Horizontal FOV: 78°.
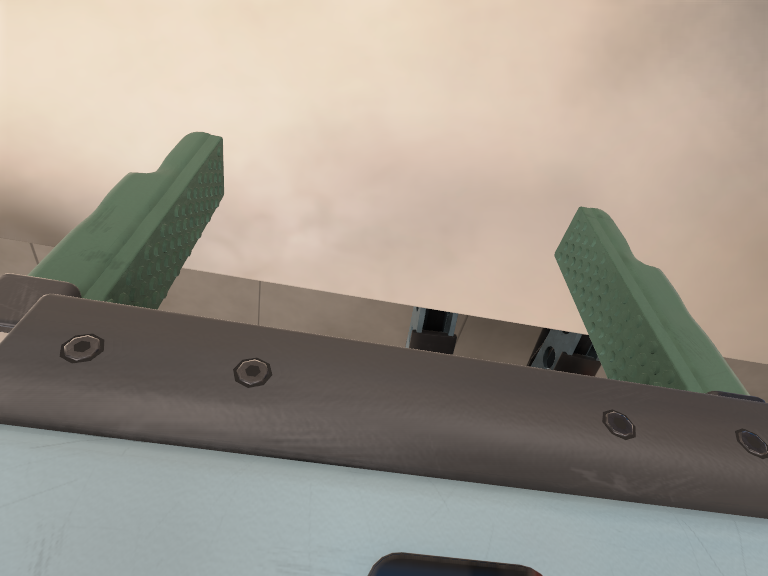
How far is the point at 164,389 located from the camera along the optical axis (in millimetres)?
56

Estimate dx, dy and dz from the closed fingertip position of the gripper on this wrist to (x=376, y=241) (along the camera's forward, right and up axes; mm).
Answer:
(92, -9, -4)

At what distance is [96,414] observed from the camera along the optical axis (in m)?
0.052

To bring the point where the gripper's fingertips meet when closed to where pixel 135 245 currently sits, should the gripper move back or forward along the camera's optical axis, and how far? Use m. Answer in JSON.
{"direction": "back", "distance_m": 0.056}

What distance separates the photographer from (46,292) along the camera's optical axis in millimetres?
75

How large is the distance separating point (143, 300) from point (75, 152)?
16.0 cm

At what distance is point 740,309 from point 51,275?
1.046ft

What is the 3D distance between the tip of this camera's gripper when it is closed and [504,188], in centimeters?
9.0

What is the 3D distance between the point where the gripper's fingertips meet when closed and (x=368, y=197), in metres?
0.079

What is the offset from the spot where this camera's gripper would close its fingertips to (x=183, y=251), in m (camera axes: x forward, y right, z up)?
(-0.033, -0.056, -0.019)

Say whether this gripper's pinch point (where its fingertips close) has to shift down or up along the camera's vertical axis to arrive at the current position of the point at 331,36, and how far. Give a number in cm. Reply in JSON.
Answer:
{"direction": "up", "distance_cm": 6.9}

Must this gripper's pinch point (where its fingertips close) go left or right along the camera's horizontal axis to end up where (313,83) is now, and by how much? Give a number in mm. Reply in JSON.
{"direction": "left", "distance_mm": 35}

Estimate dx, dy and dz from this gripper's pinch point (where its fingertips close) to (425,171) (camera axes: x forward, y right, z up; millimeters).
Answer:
(67, 13, 26)

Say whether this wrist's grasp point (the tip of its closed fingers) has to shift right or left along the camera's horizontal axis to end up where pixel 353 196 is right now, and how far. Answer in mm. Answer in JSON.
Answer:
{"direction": "left", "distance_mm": 20}

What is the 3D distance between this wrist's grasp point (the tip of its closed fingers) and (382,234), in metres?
0.090

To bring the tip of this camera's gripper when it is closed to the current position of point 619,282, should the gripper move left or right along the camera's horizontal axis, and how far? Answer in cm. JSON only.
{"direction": "right", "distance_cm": 5.5}

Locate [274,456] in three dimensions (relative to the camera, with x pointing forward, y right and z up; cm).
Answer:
(5.3, -1.2, -1.9)

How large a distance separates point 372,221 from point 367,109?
55 millimetres

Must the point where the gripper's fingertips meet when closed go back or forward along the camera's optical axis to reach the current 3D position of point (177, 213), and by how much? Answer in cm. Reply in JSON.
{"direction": "back", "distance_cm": 4.1}

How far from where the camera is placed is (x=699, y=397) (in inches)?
2.87
